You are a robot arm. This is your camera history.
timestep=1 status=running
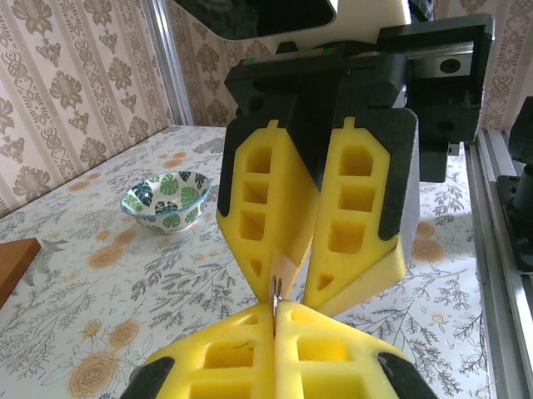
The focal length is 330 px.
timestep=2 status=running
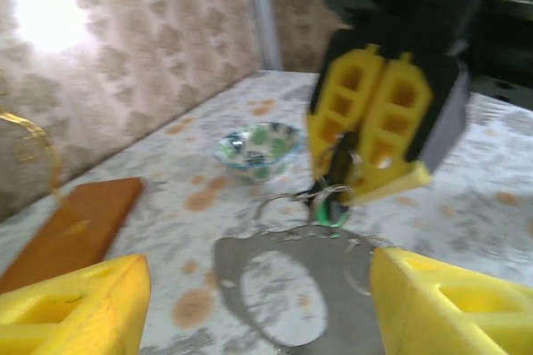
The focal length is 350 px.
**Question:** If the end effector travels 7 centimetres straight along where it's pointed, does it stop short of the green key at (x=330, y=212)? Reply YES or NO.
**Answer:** NO.

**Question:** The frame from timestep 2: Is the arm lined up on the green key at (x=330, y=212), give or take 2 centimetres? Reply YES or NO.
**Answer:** NO.

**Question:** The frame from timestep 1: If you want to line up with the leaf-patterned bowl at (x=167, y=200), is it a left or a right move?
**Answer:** Left.

